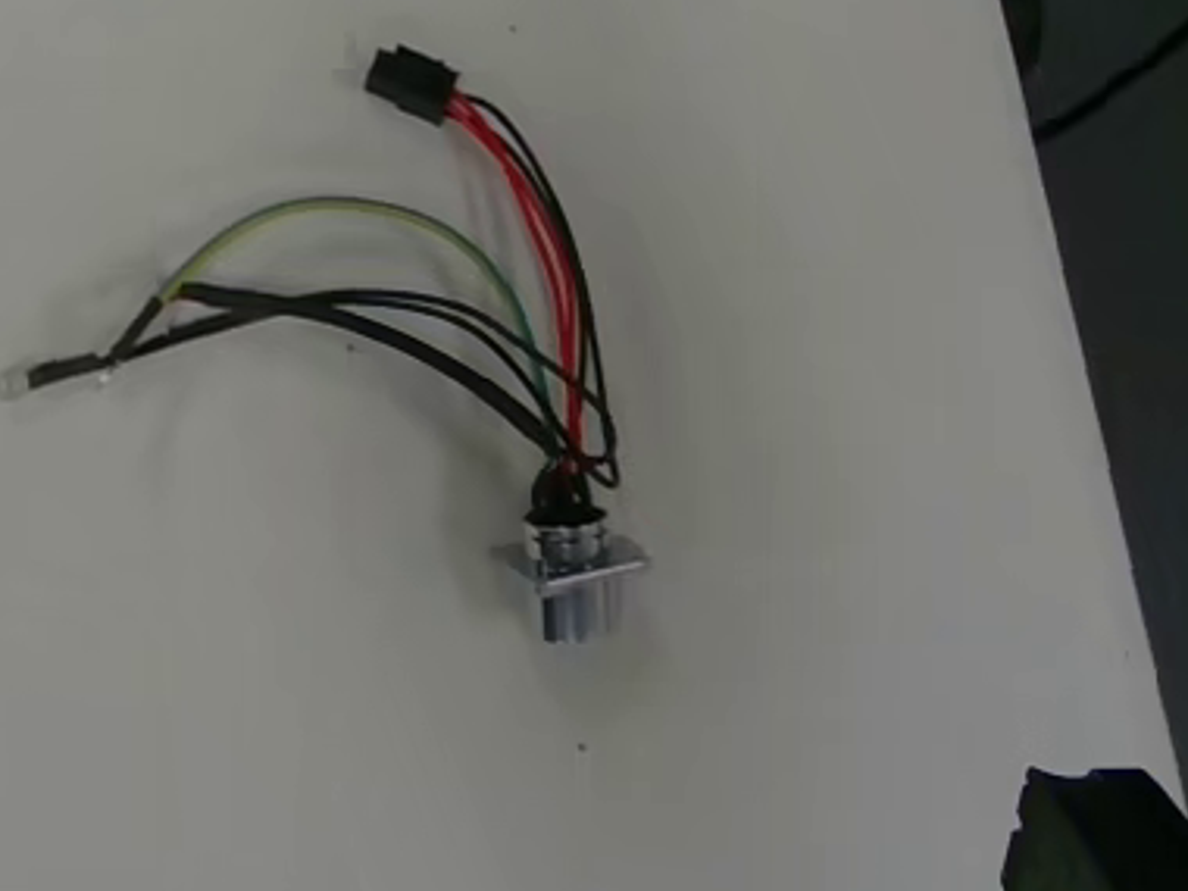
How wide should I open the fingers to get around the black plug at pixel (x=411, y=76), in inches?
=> I'd put it at 0.7 in.
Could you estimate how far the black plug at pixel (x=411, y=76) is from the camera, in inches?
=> Somewhere near 13.7 in.
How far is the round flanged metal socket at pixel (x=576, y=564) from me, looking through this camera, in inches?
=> Its depth is about 11.8 in.
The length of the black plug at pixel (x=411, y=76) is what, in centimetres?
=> About 2.5 cm, I think.
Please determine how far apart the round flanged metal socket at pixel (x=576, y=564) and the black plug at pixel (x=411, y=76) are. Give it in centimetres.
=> ~14.2 cm
